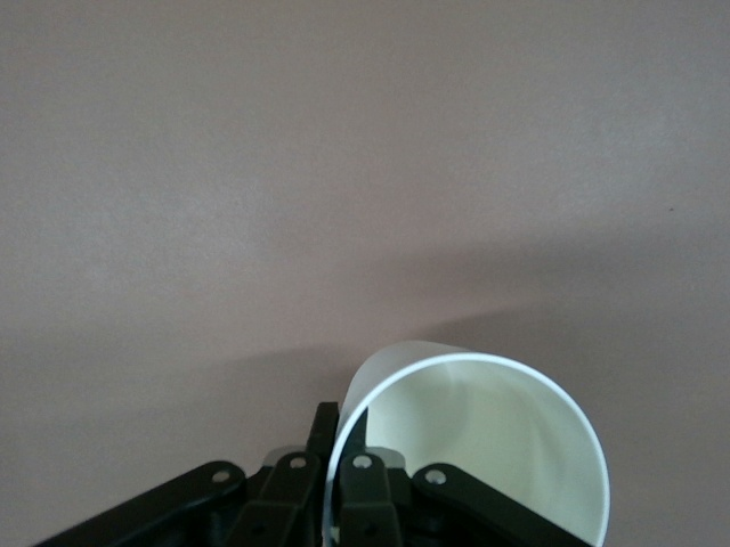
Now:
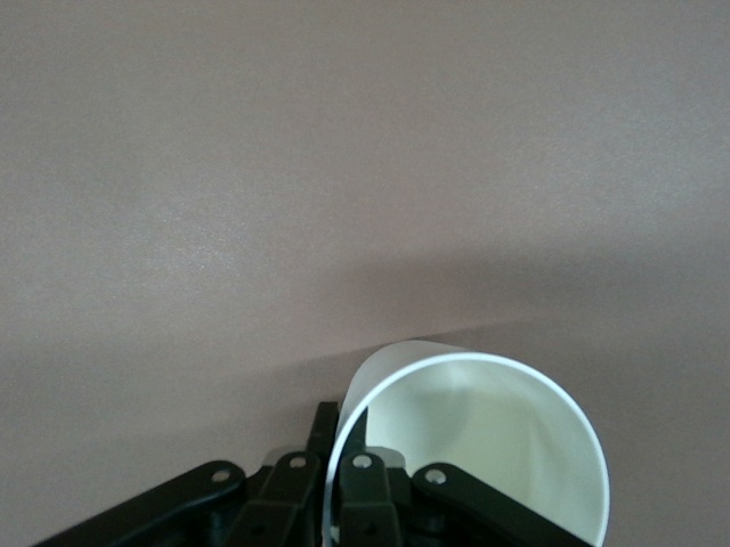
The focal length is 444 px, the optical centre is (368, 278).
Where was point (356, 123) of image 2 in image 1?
[348, 146]
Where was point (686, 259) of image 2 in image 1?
[594, 254]
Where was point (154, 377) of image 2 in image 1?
[193, 337]
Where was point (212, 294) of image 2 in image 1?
[237, 275]
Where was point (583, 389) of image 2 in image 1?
[515, 350]
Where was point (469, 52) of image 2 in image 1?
[435, 94]
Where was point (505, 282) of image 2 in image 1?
[459, 269]
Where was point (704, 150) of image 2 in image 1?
[610, 173]
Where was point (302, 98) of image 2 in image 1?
[307, 126]
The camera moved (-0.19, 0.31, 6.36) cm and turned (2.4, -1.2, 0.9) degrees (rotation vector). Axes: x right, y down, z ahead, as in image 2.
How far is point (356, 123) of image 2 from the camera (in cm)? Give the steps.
Match in image 1: (348, 146)
Lens distortion: small
With the camera's turn undone = (348, 146) rotated by (-2.4, 1.2, -0.9) degrees = (356, 166)
Disparity in y = 166 - 123 = 43 px
Pixels from centre = 166 - 278 = -112 px
Depth = (focal length · move down - pixels from centre · move ahead) / disparity = (444 · 0.31 - (-112) · 6.36) / 43 = (137.64 - (-712.32)) / 43 = 849.96 / 43 = 19.8 cm
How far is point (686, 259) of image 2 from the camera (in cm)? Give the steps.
Match in image 1: (594, 254)
Lens distortion: small
With the camera's turn undone = (594, 254) rotated by (-2.4, 1.2, -0.9) degrees = (605, 269)
Disparity in x = 605 - 686 = -81 px
Pixels from centre = 605 - 368 = 237 px
Depth = (focal length · move right - pixels from centre · move ahead) / disparity = (444 · (-0.19) - 237 · 6.36) / (-81) = (-84.36 - 1507.32) / (-81) = -1591.68 / (-81) = 19.7 cm
